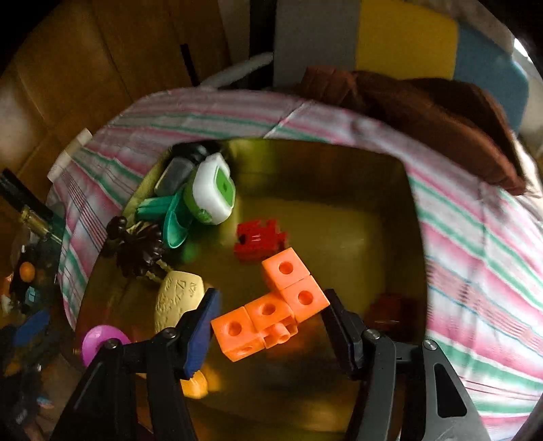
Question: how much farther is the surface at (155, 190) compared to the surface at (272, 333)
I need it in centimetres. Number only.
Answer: 11.4

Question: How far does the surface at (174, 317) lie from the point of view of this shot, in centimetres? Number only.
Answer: 13.9

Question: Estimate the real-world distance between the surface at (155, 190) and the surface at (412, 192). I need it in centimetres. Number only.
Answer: 25.8

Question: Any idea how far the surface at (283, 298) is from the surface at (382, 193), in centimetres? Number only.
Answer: 17.3

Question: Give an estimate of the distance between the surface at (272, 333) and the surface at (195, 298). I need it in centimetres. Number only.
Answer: 8.5

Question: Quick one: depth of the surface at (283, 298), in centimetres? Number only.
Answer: 10.0

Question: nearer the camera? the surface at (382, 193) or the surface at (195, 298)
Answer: surface at (195, 298)

